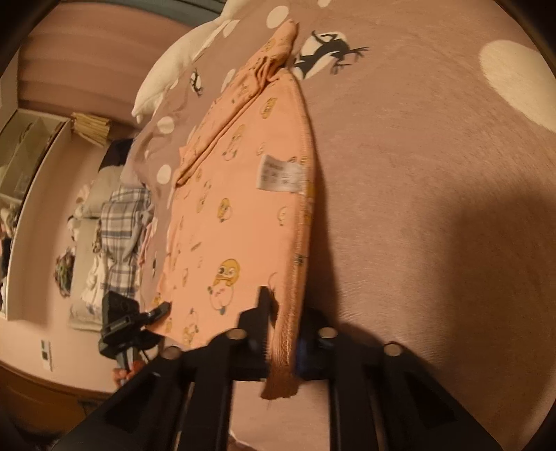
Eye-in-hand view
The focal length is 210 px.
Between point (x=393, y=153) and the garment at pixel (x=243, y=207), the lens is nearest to point (x=393, y=153).
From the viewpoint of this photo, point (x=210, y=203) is 238 millimetres away.
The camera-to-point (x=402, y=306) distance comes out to 66 millimetres.
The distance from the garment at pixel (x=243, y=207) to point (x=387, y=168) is 118 millimetres.
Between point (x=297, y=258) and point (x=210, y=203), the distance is 172 millimetres.
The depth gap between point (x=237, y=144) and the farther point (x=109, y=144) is 1112 millimetres.
